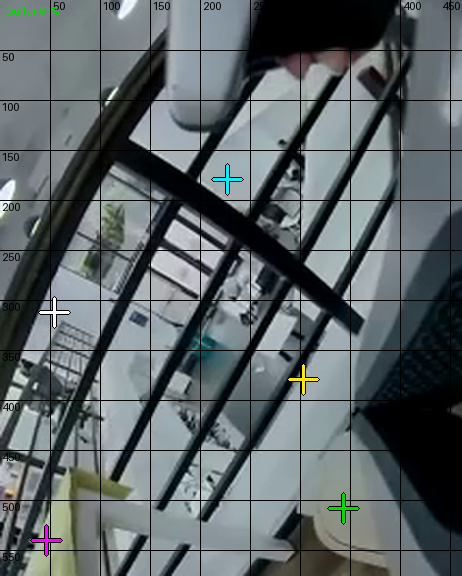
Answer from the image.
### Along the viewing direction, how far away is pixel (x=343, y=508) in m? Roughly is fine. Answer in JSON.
{"estimate_m": 0.4}

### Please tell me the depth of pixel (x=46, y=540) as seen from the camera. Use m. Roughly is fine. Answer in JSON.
{"estimate_m": 0.5}

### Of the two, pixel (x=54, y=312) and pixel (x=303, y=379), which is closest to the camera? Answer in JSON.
{"estimate": "pixel (x=303, y=379)"}

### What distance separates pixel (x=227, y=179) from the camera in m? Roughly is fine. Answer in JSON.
{"estimate_m": 6.1}

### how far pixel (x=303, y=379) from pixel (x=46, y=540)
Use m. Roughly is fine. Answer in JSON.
{"estimate_m": 1.0}

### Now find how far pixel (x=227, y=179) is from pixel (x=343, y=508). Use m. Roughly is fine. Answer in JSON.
{"estimate_m": 6.1}

